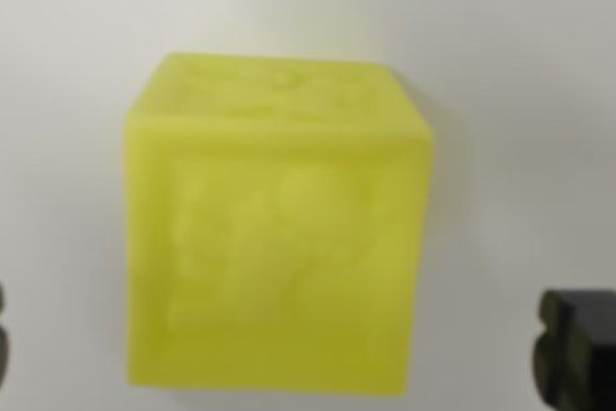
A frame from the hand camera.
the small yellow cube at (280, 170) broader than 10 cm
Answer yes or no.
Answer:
No.
